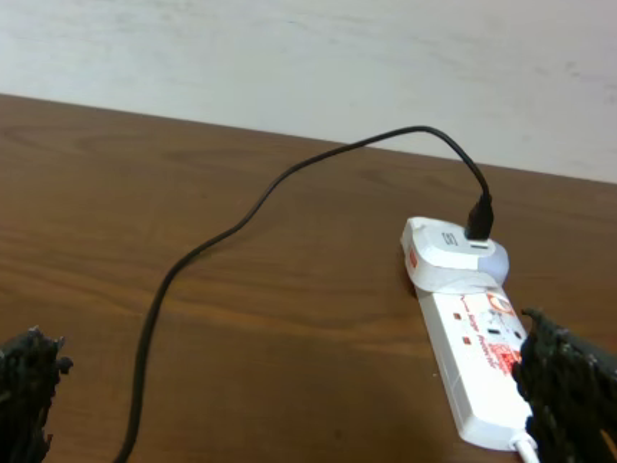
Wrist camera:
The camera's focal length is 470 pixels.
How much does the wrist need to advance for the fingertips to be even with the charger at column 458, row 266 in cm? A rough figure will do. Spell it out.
twenty-one centimetres
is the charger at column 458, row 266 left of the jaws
no
